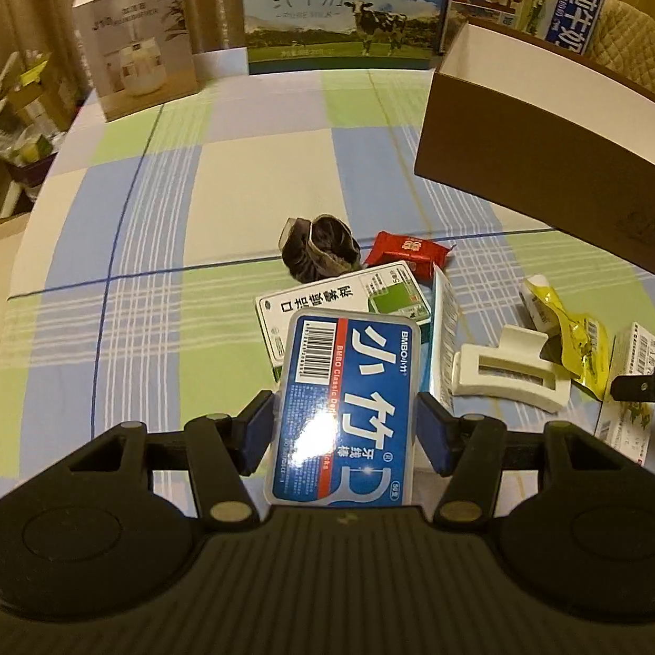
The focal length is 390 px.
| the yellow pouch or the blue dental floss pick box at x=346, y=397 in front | the blue dental floss pick box |
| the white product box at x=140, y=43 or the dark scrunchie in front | the dark scrunchie |
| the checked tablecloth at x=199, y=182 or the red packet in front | the red packet |
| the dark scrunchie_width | 6 cm |
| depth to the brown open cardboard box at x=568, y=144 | 28 cm |
